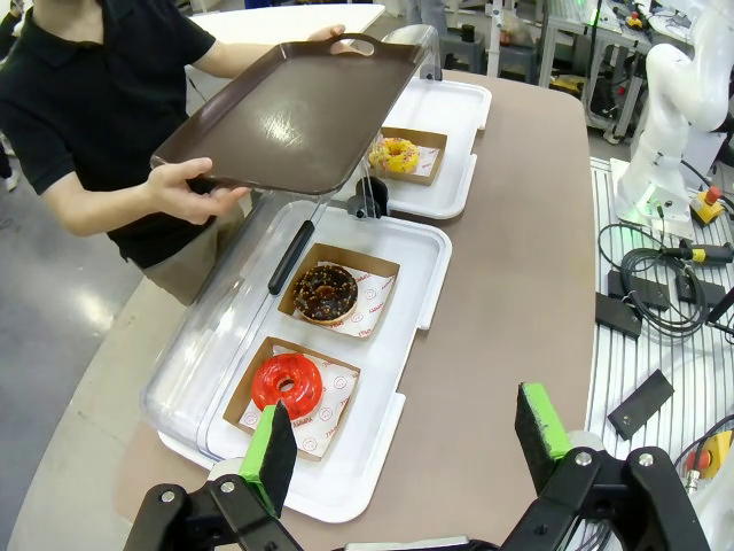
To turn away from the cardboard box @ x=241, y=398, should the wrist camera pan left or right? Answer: Right.
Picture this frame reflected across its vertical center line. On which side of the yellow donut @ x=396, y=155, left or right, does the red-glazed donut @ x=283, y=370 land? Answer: Right.
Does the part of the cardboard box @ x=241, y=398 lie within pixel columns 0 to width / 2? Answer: Yes.
